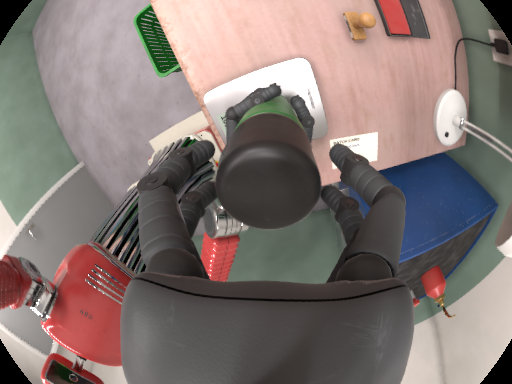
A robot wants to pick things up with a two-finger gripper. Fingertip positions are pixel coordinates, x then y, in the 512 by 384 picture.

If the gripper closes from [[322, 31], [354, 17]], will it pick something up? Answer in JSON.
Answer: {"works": false, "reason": "finger_hits_object"}

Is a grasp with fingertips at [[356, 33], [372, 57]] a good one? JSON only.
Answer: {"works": false, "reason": "misses"}

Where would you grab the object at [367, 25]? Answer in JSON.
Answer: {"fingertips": [[353, 10], [370, 34]]}

